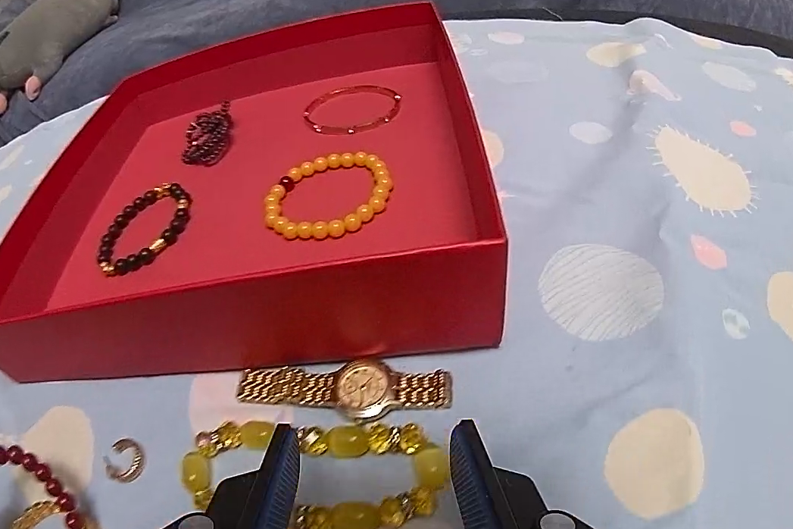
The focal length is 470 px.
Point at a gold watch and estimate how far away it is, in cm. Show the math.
Location: (364, 388)
Endpoints: (344, 365), (344, 415)
Apparent size = 415 − 365 = 50 px
True size ≈ 1.7 cm
Distance from the camera = focal length × true size ÷ apparent size = 470 × 1.7 ÷ 50 = 16.0 cm
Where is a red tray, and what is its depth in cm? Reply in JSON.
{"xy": [238, 295], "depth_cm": 13.8}
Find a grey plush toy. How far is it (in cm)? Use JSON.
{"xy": [28, 53], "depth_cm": 75.6}
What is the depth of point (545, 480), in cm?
12.7
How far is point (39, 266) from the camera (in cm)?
21.6
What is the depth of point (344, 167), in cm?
23.4
